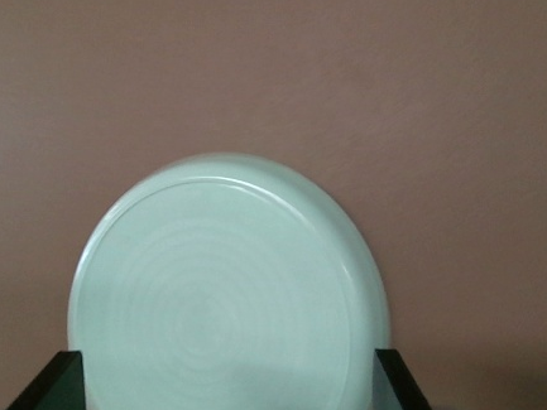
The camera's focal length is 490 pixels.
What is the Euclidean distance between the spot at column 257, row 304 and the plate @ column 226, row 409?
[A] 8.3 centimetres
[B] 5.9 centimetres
B
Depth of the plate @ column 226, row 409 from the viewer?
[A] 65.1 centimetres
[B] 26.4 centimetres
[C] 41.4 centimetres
B
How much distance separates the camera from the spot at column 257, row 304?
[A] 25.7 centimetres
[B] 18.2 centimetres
A
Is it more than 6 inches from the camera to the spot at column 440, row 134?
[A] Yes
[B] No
A
